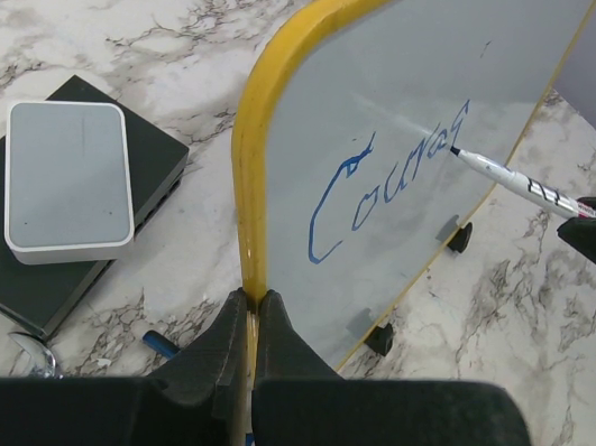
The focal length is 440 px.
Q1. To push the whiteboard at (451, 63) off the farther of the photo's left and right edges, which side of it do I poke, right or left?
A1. right

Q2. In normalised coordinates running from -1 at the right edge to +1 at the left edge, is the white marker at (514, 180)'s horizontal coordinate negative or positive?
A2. negative

